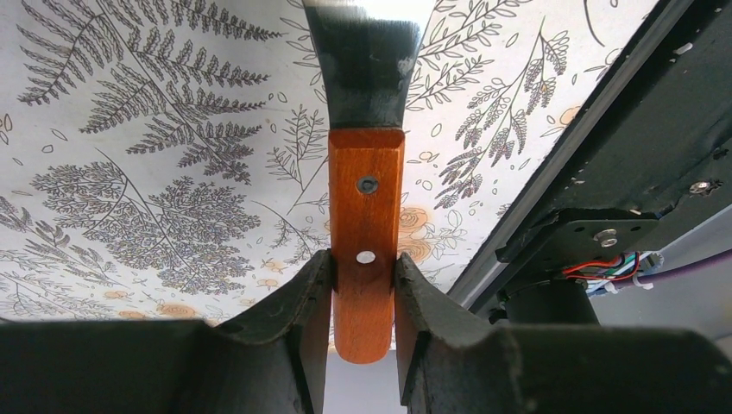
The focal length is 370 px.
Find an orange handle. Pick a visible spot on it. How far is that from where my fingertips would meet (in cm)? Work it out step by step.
Where the fingertips would meet: at (362, 257), depth: about 14.9 cm
Orange handle: at (364, 148), depth: about 10.5 cm
Forward = object depth - fingertip depth = 10.5 - 14.9 = -4.4 cm
Right of the fingertips: about 0.1 cm
Down from the fingertips: about -3.6 cm
Straight-line distance = sqrt(forward^2 + right^2 + down^2) = sqrt((-4.4)^2 + 0.1^2 + (-3.6)^2) = 5.7 cm
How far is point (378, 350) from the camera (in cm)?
15.3
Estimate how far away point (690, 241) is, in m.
0.28
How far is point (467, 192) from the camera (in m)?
0.21
